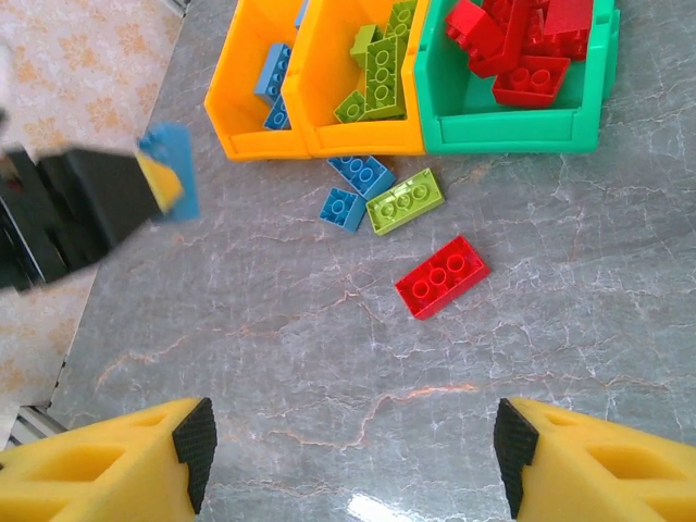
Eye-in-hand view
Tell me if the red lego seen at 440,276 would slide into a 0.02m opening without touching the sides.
Nope.
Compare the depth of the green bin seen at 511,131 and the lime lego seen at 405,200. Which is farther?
The lime lego.
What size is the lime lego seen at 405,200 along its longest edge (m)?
About 0.067m.
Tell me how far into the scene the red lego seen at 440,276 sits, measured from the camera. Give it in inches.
About 12.6in.
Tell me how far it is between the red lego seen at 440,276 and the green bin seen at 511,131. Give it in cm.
About 11.5cm.
